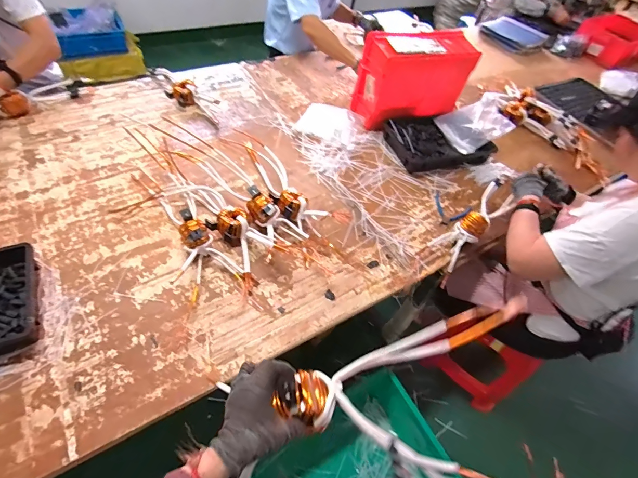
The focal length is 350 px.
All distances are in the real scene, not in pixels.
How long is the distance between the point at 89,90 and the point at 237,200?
30.25 inches

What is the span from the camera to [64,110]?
3.935ft

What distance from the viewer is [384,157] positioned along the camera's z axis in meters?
1.230

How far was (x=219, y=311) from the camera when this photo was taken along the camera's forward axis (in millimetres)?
828

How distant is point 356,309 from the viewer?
87.3 centimetres

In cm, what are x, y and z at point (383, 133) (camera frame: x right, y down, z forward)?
(24.1, -39.2, 129.9)

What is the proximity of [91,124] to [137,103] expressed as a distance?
17.9 centimetres

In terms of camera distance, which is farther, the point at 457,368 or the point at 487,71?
the point at 487,71

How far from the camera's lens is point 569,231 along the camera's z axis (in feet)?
2.786

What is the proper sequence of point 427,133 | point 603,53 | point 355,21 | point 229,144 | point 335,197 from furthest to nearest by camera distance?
1. point 603,53
2. point 355,21
3. point 427,133
4. point 229,144
5. point 335,197

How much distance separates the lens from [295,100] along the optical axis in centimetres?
138.4

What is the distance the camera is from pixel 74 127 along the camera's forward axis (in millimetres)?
1160

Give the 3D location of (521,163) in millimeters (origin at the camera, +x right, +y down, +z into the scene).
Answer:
(744, -279, 1286)

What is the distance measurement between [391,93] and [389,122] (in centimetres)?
10.1

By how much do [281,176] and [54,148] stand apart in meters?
0.709

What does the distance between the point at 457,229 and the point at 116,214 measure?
952mm

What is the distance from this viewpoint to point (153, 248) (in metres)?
0.909

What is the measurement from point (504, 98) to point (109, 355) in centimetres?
170.6

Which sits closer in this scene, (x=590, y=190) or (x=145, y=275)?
(x=145, y=275)

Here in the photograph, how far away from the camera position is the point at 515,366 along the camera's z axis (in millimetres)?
1172

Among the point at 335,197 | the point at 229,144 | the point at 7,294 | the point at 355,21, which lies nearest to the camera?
the point at 7,294

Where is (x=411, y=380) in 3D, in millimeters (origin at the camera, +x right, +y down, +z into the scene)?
(396, 606, 1496)

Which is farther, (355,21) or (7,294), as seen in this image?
(355,21)
